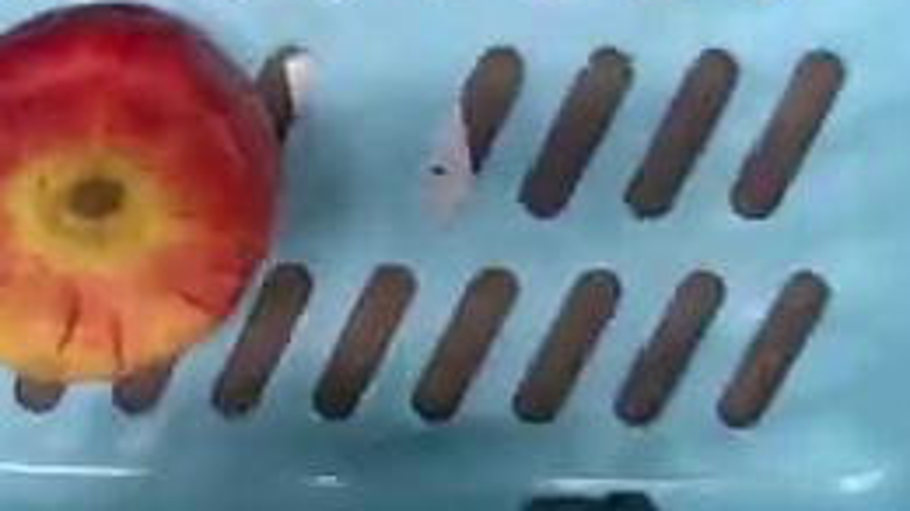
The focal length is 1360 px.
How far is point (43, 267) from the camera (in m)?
0.23
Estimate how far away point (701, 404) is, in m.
0.29
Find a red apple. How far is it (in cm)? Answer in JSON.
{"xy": [92, 159], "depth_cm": 22.8}
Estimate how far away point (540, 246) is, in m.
0.29
